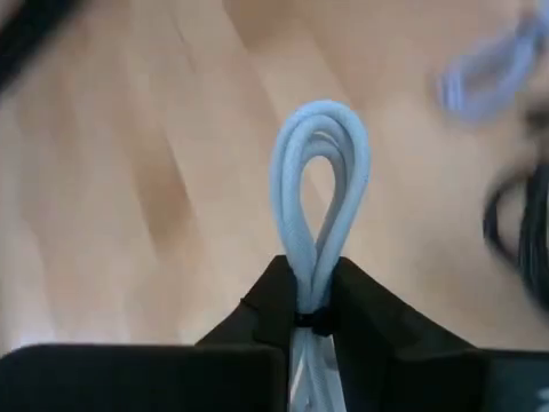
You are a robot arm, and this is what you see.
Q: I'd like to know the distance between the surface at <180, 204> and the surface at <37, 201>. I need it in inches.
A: Approximately 7.9 inches
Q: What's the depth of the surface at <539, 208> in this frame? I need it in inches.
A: Approximately 7.2 inches
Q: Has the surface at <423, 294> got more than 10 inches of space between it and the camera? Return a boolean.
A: False
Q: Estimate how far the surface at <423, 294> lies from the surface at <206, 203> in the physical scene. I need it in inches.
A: Approximately 6.5 inches
